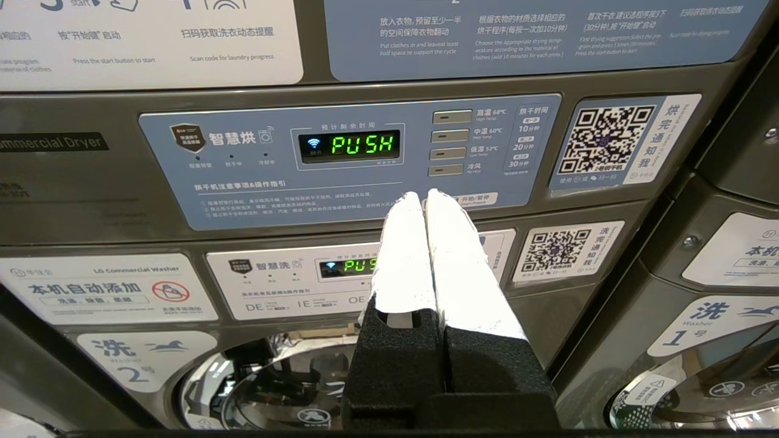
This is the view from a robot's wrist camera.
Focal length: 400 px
**Question:** how long is the similar panel at (341, 157)
A rough figure will do. Don't use digits.
**Answer:** Twenty-eight centimetres

